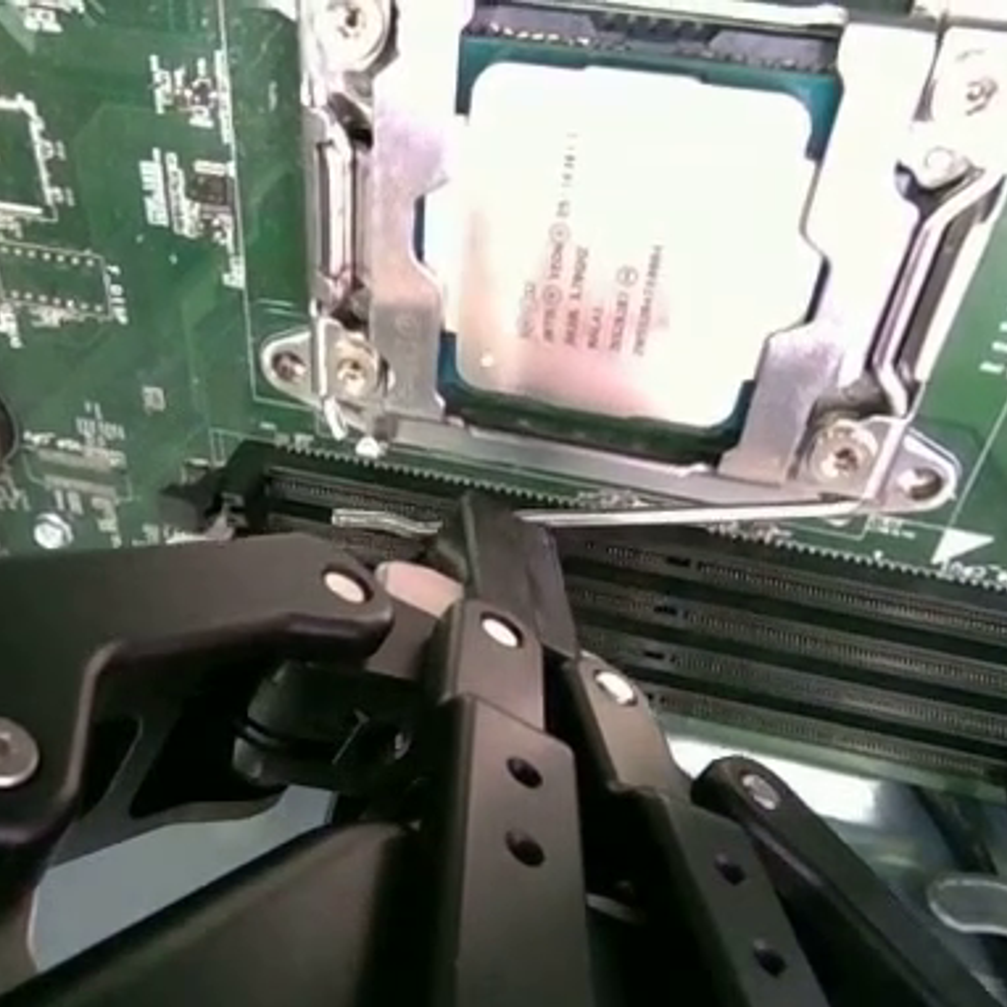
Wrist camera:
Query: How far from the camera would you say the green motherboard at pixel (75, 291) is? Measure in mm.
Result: 167mm
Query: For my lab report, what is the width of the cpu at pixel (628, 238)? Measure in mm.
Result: 43mm
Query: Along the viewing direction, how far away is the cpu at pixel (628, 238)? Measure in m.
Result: 0.128m
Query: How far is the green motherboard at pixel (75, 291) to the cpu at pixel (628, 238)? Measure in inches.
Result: 3.5in
